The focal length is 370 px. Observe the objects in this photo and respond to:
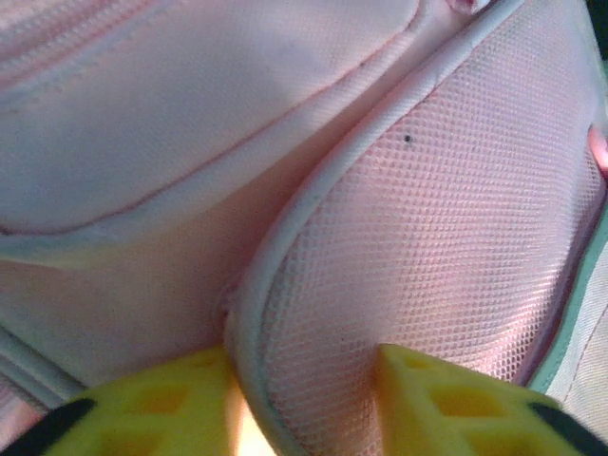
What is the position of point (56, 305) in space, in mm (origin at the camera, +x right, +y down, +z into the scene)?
(-48, 15, 71)

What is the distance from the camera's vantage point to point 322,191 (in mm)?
83

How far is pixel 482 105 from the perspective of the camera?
0.111 meters

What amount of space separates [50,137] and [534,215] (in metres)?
0.144

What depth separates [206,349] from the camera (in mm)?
85

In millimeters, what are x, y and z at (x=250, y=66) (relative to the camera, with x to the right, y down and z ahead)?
(-12, -35, 80)

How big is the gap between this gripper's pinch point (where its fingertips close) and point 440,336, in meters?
0.039

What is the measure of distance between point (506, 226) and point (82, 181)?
0.121 meters

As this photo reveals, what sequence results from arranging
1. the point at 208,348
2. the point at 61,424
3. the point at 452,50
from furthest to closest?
the point at 452,50 > the point at 208,348 > the point at 61,424

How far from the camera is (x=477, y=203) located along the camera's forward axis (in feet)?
0.368

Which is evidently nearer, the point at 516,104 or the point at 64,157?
the point at 64,157

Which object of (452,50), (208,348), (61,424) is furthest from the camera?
(452,50)

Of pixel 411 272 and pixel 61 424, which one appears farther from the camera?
pixel 411 272

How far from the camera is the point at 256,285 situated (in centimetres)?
7.9

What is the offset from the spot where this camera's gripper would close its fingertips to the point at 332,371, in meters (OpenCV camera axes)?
(0.005, -0.001, -0.009)

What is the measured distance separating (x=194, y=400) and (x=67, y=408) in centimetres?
2.1

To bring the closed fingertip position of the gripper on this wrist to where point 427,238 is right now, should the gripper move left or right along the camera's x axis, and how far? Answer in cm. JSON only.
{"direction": "right", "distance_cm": 3.3}

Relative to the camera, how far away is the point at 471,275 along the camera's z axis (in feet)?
0.368

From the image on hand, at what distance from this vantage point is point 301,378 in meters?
0.080

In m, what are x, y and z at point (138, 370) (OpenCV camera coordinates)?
(-0.036, 0.031, 0.080)

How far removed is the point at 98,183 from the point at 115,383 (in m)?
0.038

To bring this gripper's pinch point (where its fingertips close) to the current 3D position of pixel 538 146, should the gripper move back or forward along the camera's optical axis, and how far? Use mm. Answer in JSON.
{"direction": "forward", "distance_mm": 37}

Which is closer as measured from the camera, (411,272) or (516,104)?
(411,272)

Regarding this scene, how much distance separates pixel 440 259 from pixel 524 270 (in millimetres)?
45

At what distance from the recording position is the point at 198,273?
0.084 m

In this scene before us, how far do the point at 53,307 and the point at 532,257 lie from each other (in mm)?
143

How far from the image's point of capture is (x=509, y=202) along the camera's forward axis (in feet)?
0.397
